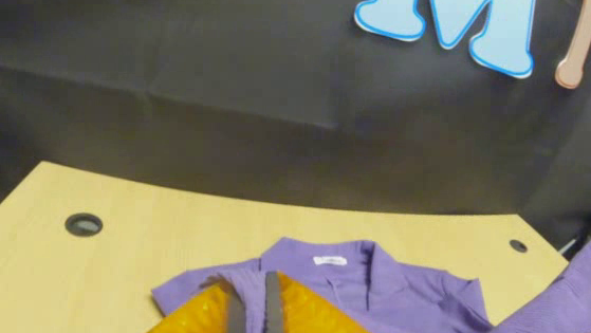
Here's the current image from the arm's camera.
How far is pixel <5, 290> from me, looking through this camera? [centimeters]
Approximately 27.4 cm.
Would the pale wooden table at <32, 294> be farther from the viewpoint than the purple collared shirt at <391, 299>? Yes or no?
no
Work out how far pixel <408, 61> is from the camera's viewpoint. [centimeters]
Maybe 53.6 cm.
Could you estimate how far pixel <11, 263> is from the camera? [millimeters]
Estimated at 312 mm.
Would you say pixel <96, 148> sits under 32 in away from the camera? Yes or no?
yes
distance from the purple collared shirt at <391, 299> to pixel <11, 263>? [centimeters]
About 54.0 cm apart.
